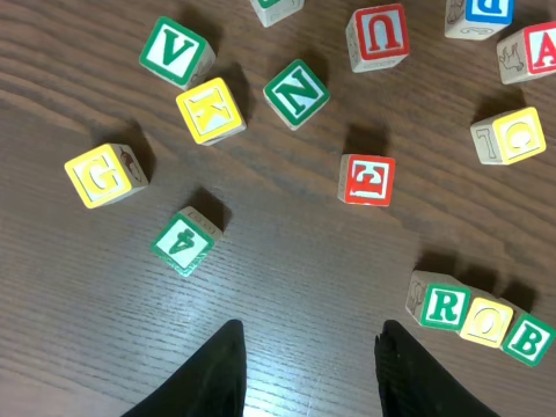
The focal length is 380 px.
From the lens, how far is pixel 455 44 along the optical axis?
24.7 centimetres

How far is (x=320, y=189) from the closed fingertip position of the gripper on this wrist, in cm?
17.3

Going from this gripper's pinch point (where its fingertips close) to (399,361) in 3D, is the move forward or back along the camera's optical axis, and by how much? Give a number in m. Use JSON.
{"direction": "back", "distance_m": 0.023}

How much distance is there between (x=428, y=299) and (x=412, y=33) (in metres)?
0.178

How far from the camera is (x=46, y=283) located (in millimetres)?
269

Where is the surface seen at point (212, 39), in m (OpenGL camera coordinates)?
(-0.042, 0.110, -0.249)

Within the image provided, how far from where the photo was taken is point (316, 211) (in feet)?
0.858

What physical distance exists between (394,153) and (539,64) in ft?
0.337

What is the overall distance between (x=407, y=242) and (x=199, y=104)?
167mm

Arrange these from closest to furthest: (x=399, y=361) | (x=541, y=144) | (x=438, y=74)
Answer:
1. (x=399, y=361)
2. (x=541, y=144)
3. (x=438, y=74)

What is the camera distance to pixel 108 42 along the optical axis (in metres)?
0.250

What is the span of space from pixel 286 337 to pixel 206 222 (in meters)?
0.101

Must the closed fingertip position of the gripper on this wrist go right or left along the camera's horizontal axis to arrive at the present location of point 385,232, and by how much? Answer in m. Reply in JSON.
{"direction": "right", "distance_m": 0.070}

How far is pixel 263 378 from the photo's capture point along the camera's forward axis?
27.7 cm

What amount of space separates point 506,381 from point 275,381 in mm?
179

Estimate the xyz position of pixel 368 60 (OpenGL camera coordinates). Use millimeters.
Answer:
(55, 88, -221)

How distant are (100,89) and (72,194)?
71 mm

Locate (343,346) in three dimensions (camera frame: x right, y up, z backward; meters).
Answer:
(0.048, -0.102, -0.273)

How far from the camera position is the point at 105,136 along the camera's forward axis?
0.257 m

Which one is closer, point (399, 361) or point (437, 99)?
point (399, 361)

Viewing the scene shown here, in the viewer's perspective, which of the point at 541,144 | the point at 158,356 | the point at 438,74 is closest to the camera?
the point at 541,144

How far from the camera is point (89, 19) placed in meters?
0.249

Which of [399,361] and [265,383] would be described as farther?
[265,383]

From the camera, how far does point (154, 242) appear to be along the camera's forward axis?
23.5 centimetres

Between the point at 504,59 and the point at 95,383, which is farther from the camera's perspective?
the point at 95,383

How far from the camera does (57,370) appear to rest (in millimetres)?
277

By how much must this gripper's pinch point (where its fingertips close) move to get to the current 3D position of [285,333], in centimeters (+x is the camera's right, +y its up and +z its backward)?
(-0.1, -5.6, -17.7)
